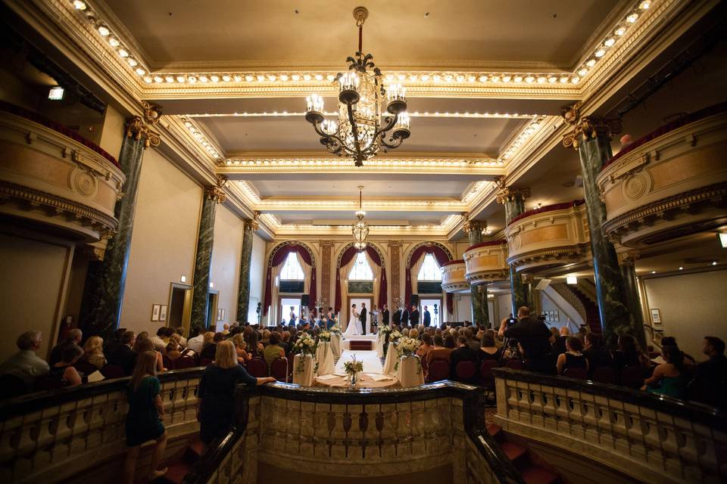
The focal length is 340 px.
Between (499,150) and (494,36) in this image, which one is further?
(499,150)

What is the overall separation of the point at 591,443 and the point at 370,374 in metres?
4.09

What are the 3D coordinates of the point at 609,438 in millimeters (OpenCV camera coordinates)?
(2138, 1704, 2928)

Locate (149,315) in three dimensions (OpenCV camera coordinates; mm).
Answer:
(-4676, 1614, 7379)

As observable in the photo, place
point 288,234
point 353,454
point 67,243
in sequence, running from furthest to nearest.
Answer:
point 288,234
point 67,243
point 353,454

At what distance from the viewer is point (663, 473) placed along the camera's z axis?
2.50m

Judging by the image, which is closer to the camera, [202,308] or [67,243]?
[67,243]

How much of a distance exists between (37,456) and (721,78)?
32.7 feet

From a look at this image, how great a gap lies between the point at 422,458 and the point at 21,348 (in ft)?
11.6

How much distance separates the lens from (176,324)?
9.68 m

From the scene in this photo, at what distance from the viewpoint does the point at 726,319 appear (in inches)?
388

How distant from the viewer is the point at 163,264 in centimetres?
780

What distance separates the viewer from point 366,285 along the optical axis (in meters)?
17.0

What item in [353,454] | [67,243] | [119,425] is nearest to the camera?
[353,454]

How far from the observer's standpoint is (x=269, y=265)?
667 inches

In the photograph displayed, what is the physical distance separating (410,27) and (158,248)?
6842mm

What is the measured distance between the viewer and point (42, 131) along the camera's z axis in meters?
4.14

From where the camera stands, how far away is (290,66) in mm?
6176

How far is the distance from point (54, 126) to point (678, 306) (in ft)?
53.5

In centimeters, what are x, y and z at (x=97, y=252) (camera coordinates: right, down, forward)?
(-431, 17, 547)

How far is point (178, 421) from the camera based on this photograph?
356 cm

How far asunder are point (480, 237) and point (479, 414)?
11.0m
